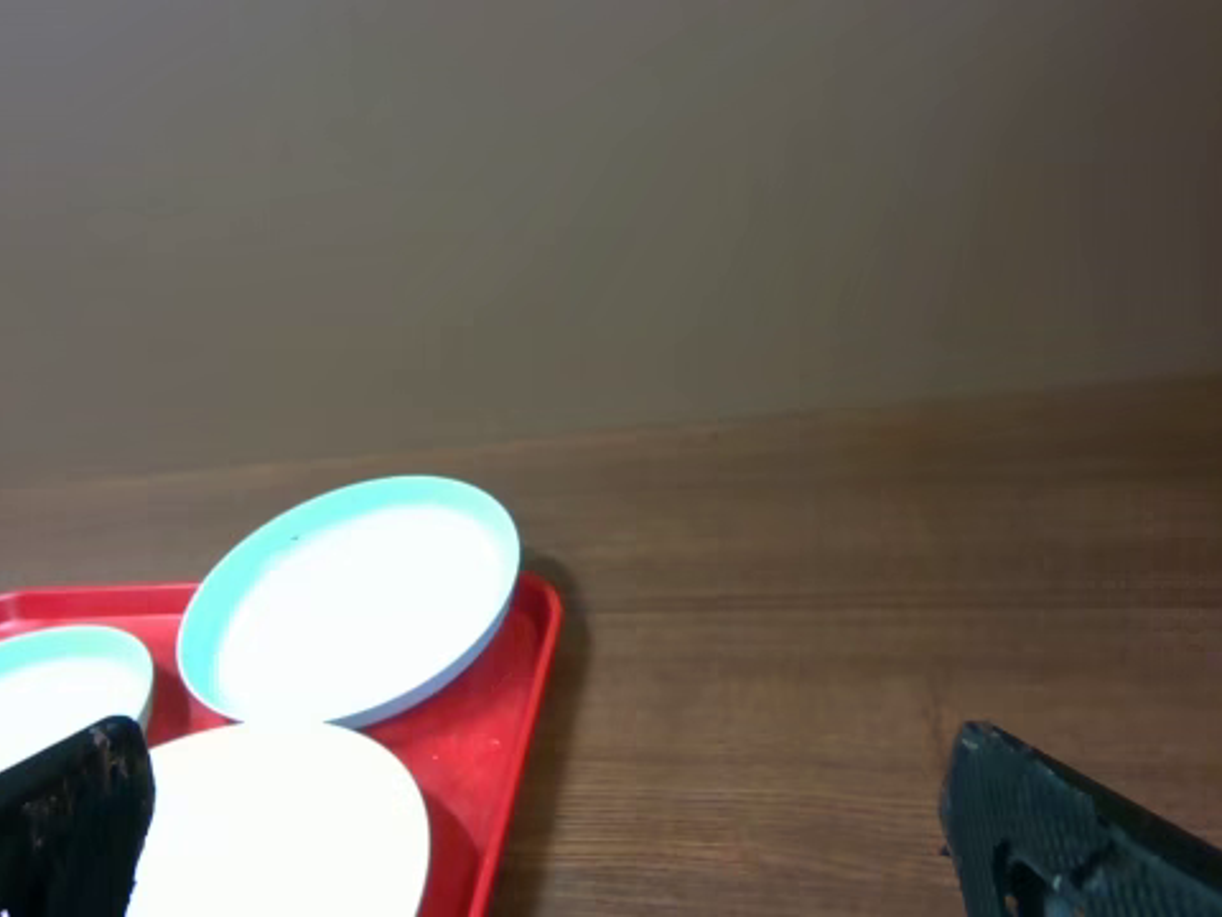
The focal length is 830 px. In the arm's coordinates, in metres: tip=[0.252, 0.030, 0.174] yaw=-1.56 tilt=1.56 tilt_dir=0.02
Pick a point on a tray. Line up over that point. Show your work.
Tray: at (462, 737)
Going straight down, the gripper lands: below the picture
Offset right in the picture ≈ -0.072 m
Offset up in the picture ≈ 0.203 m
Picture right, in the arm's axes = (cos(yaw), sin(yaw)) = (cos(-1.56), sin(-1.56)) = (0.011, -1.000)
Picture up, in the arm's axes = (-sin(yaw), cos(yaw)) = (1.000, 0.011)
Move = offset right × picture right + offset up × picture up = -0.072 × (0.011, -1.000) + 0.203 × (1.000, 0.011) = (0.202, 0.074) m
Target = tip + move = (0.252, 0.030) + (0.202, 0.074) = (0.454, 0.104) m
Distance to move = √(0.202² + 0.074²) = 0.215 m
Lined up already (within 0.02 m)? 0.215 ≥ 0.02, so no
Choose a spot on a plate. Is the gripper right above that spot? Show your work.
Plate: at (347, 607)
Going straight down, the gripper lands: below the picture
Offset right in the picture ≈ -0.146 m
Offset up in the picture ≈ 0.305 m
Picture right, in the arm's axes = (cos(yaw), sin(yaw)) = (cos(-1.56), sin(-1.56)) = (0.011, -1.000)
Picture up, in the arm's axes = (-sin(yaw), cos(yaw)) = (1.000, 0.011)
Move = offset right × picture right + offset up × picture up = -0.146 × (0.011, -1.000) + 0.305 × (1.000, 0.011) = (0.303, 0.149) m
Target = tip + move = (0.252, 0.030) + (0.303, 0.149) = (0.555, 0.179) m
Distance to move = √(0.303² + 0.149²) = 0.338 m
Lined up (within 0.02 m)? 0.338 ≥ 0.02, so no
